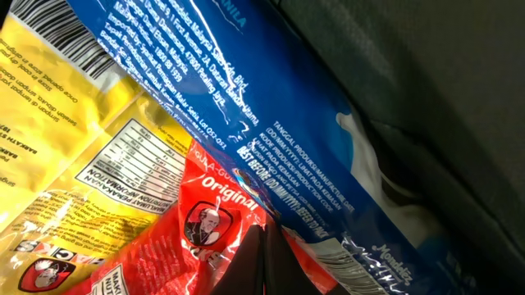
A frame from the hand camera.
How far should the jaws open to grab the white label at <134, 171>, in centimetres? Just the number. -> 3.6
